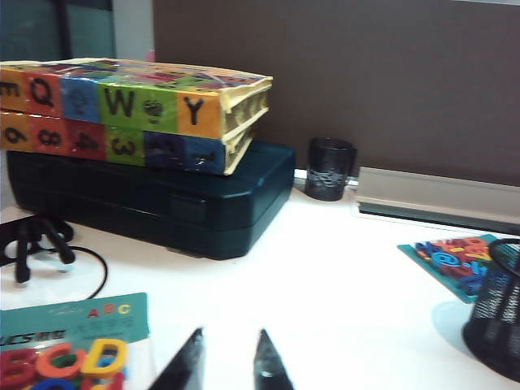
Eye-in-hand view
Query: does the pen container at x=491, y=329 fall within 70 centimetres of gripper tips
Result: yes
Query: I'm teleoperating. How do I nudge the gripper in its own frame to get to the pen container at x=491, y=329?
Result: right 20.9 centimetres, then down 18.6 centimetres, then forward 16.9 centimetres
